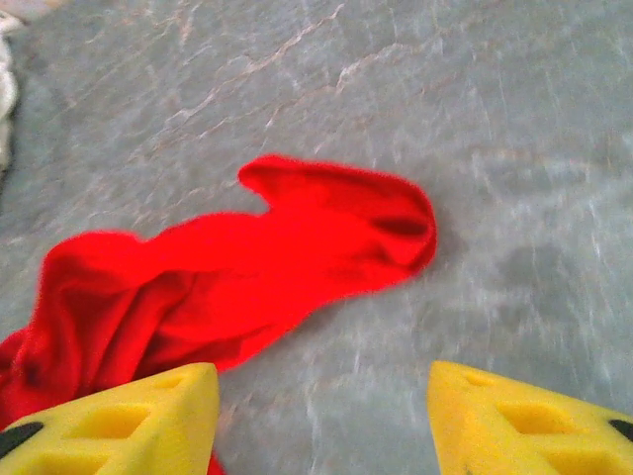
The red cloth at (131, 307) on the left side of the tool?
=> yes
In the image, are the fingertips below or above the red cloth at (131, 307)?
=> below
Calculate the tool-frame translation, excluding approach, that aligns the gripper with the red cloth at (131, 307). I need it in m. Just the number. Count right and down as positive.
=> -0.106, 0.057
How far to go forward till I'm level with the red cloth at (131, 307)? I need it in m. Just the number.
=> 0.105
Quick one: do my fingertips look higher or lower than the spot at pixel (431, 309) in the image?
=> lower
